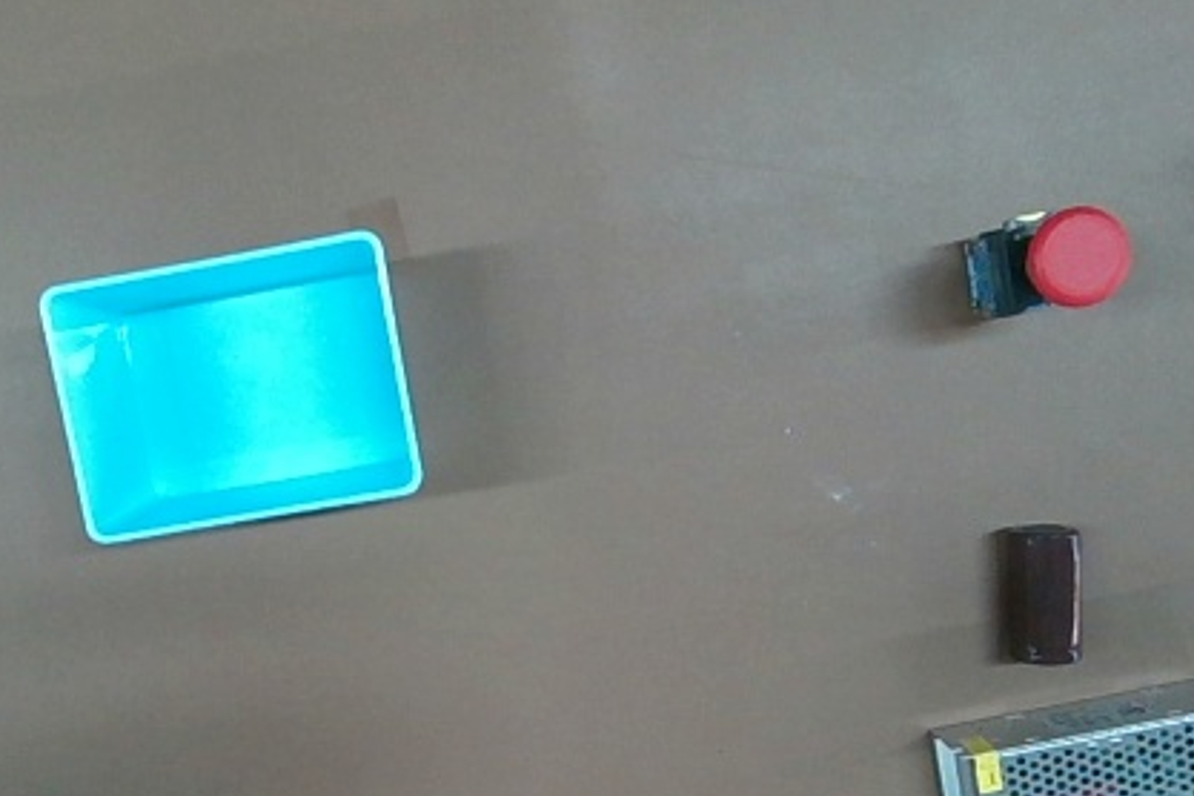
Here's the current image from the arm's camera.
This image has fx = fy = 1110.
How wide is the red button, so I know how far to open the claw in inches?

1.6 in

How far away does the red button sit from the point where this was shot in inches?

17.1 in

